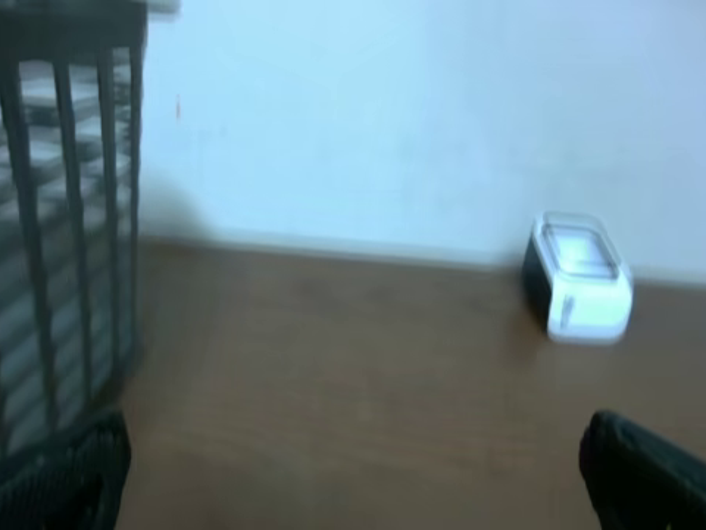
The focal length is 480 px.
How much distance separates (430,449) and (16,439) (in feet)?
0.86

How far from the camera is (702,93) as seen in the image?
21.53 inches

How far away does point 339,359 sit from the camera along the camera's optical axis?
0.44m

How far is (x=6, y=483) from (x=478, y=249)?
23.76 inches

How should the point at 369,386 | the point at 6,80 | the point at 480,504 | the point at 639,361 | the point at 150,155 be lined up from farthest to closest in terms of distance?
the point at 150,155 → the point at 639,361 → the point at 369,386 → the point at 480,504 → the point at 6,80

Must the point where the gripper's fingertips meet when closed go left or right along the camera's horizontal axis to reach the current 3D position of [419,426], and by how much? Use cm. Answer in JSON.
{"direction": "right", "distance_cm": 5.4}

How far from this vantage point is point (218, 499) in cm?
30.1

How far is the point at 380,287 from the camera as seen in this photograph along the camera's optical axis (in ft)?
1.84

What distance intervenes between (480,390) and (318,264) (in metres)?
0.26

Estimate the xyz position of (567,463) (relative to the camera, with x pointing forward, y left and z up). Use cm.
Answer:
(35.9, -16.2, -15.0)

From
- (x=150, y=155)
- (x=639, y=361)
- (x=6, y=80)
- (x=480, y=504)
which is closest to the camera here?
(x=6, y=80)

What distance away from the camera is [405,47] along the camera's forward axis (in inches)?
20.24

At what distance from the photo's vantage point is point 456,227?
0.61 metres

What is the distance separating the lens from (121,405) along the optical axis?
0.36 m

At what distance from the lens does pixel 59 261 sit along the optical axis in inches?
9.61

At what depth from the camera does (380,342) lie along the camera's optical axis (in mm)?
468

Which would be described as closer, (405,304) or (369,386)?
(369,386)

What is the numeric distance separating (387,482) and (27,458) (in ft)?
0.96

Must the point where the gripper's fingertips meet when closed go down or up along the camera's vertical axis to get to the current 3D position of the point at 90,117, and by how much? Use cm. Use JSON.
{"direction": "up", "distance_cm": 11.1}

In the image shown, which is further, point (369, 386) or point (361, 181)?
point (361, 181)

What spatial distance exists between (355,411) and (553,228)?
0.32 m

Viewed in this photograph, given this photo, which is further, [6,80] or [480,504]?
[480,504]

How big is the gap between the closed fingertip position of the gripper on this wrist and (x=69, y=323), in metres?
0.23

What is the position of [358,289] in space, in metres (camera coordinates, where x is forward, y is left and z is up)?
(0.553, -0.006, -0.028)

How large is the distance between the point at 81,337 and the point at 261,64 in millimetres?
355

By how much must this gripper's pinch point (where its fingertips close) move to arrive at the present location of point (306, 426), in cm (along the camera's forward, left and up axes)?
(26.9, 3.4, -8.9)

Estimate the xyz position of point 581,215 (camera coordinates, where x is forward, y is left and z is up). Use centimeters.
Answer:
(61.1, -29.3, 6.3)
